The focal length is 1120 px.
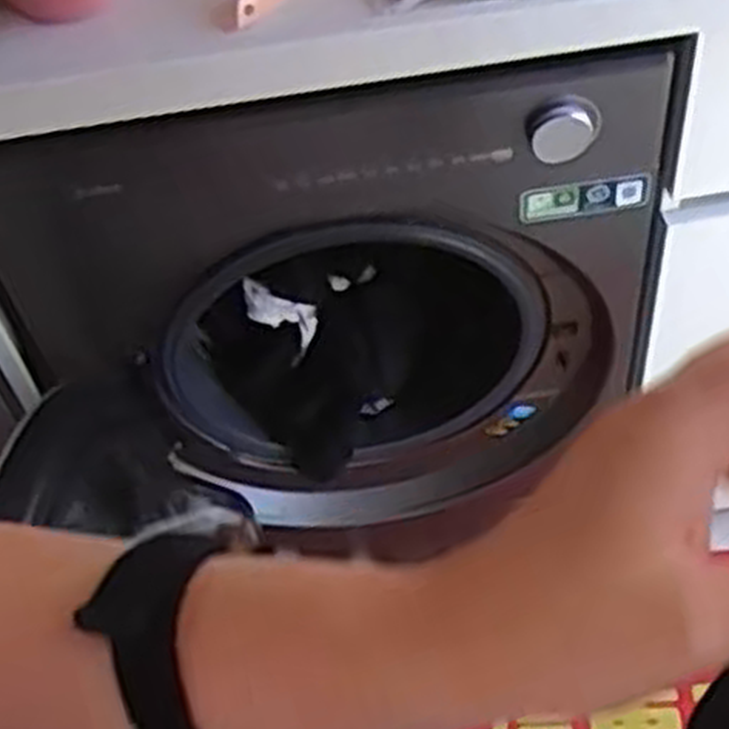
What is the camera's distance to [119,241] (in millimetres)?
916

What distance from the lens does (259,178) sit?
2.962 ft

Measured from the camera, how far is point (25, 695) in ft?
1.13

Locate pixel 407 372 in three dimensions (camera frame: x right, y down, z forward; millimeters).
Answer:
(51, 8, 1301)

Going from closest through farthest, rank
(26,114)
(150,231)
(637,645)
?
1. (637,645)
2. (26,114)
3. (150,231)

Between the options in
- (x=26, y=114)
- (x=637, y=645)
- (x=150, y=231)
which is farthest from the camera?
(x=150, y=231)

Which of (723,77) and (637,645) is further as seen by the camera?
(723,77)

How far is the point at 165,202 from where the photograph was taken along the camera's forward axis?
902 mm

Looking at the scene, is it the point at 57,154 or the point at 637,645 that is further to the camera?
the point at 57,154

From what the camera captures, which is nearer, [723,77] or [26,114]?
[26,114]

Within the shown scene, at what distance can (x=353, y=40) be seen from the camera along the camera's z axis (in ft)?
2.67

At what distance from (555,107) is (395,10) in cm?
15.5

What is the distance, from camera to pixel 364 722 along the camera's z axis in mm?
301

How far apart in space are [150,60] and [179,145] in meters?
0.08

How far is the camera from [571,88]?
869mm

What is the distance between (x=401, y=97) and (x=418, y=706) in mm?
641

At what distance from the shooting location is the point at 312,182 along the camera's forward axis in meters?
0.92

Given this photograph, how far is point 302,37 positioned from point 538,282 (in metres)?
0.43

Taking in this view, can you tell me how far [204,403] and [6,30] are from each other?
1.767 feet

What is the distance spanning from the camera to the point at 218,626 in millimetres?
313

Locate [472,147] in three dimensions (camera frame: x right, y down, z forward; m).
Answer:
(0.089, -0.179, 0.911)

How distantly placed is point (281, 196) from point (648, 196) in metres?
0.34

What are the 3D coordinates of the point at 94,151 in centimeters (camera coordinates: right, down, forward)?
(-20.2, -16.0, 84.9)
